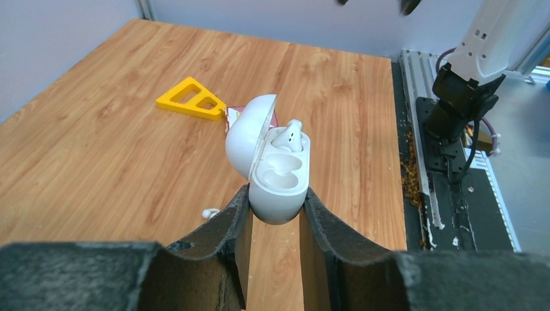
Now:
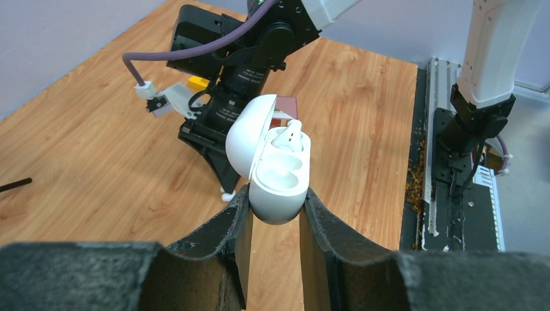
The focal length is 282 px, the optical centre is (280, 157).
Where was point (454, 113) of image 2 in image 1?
[435, 100]
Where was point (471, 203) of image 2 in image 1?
[471, 189]
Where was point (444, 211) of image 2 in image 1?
[445, 201]
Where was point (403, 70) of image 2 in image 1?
[377, 65]
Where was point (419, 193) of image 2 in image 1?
[416, 186]
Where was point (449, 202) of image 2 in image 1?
[449, 191]
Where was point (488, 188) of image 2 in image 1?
[484, 170]
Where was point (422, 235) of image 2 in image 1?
[428, 230]
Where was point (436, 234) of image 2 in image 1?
[442, 227]
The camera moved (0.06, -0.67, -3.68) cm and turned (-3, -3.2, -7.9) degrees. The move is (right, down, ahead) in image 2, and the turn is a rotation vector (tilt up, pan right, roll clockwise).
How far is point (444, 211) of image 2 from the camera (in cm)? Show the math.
In image 1: (445, 201)
Lens distortion: small
Corrected for the turn = (445, 201) rotated by (3, 3.2, 7.9) degrees = (458, 211)
Shift in x = 458 − 444 = 14 px
Pixels from centre = 458 − 280 = 178 px
Depth = (focal length × move right − pixels from centre × move ahead) / shift = (282 × 0.06 − 178 × (-3.68)) / 14 = (16.92 − (-655.04)) / 14 = 671.96 / 14 = 48.0 cm
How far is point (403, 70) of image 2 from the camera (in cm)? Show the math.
In image 1: (377, 65)
Lens distortion: small
Corrected for the turn = (377, 65) rotated by (3, 3.2, 7.9) degrees = (410, 62)
Shift in y = 62 − 70 = -8 px, too small to triangulate
Estimated depth ≈ 69.6 cm
